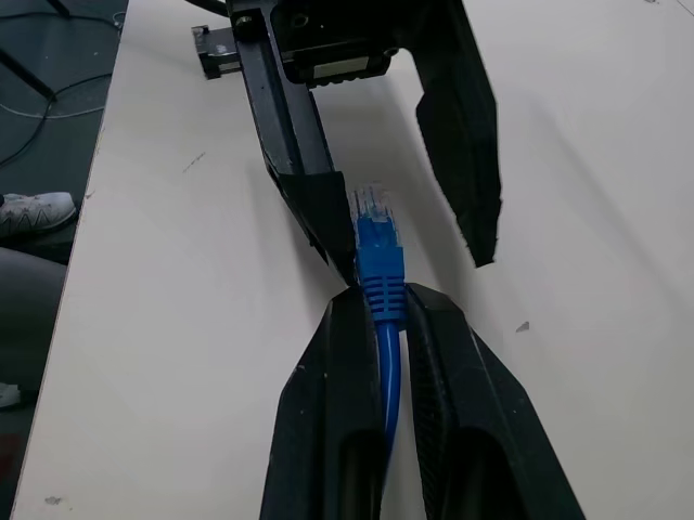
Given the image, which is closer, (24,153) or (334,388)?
(334,388)

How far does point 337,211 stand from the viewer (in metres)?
0.104

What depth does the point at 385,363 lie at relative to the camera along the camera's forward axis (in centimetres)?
9.0

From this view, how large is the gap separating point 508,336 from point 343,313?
96mm

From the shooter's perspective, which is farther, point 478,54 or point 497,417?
point 478,54

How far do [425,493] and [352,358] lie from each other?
0.087 ft

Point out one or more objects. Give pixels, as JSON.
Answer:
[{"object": "blue cable", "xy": [381, 284]}]

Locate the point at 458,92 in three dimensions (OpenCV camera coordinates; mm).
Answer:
(30, -43, 109)

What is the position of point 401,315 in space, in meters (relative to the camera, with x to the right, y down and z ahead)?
(0.013, 0.012, 0.095)

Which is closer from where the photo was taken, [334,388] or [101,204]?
[334,388]

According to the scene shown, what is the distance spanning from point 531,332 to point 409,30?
111mm

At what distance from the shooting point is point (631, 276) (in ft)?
0.567

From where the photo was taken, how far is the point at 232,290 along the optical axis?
0.156 meters

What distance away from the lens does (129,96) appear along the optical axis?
7.72 inches

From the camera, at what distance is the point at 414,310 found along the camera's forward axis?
8.5cm

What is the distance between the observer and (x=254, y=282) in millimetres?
158

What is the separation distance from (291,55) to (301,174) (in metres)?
0.043

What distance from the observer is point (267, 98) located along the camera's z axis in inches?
4.28
